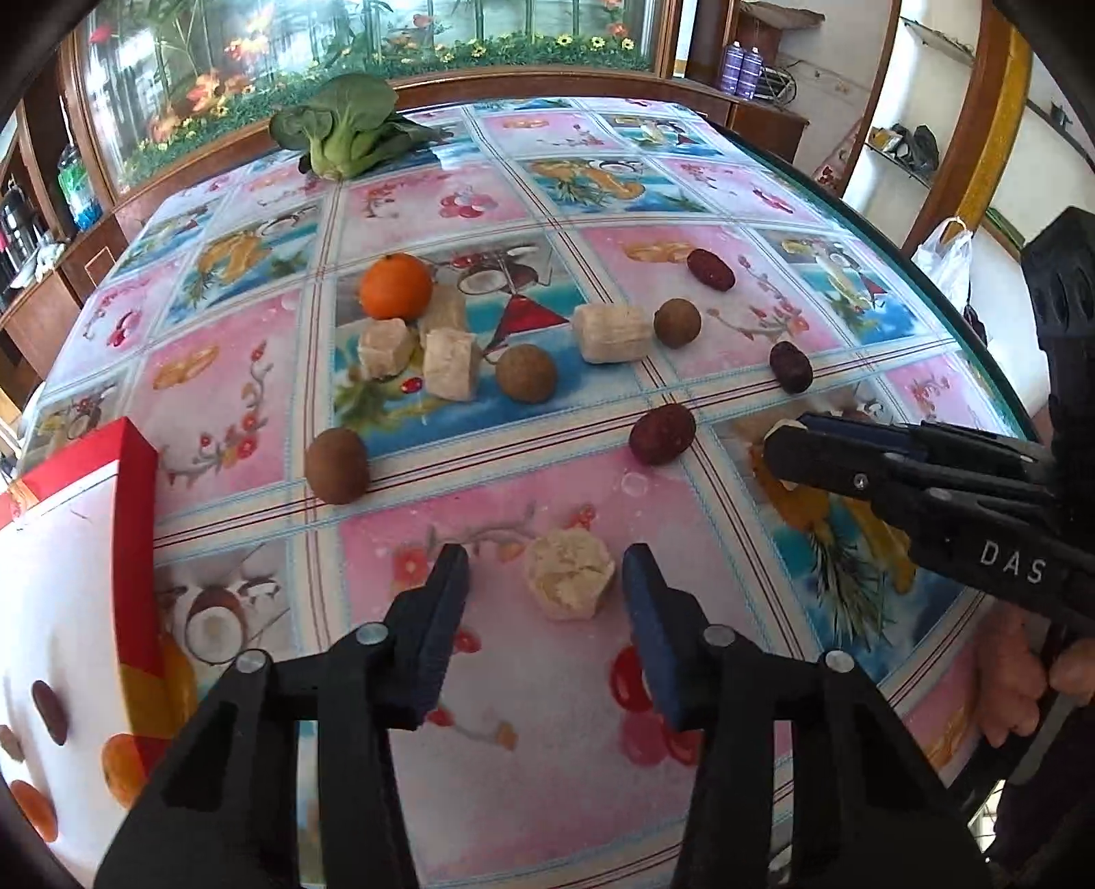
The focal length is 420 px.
- The arm sets a ruler down so it separates the beige cut chunk seen at (568,566) from the orange seen at (397,288). Which side of the ruler is the orange seen at (397,288) on in the image, left or right?
- Left
- With two side-by-side cameras at this spot, which would have the smaller pixel offset between views: the orange seen at (397,288) or the beige cut chunk seen at (568,566)?
- The orange
- If the image were flipped horizontally, which would be further left, the beige cut chunk seen at (568,566) or the orange seen at (397,288)?
- The beige cut chunk
